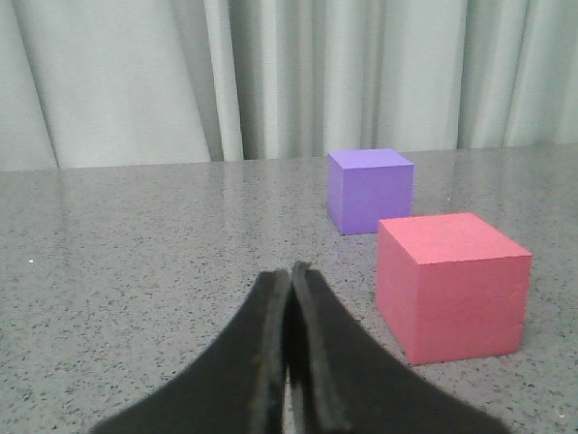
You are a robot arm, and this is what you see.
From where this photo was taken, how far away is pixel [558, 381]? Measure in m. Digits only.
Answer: 0.242
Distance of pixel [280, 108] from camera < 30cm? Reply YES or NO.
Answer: NO
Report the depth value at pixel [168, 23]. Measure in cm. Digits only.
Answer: 57.7
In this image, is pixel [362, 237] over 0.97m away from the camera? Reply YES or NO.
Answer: NO
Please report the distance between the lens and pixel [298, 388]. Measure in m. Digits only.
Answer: 0.094
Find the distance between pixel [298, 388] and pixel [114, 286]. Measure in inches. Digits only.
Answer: 10.8
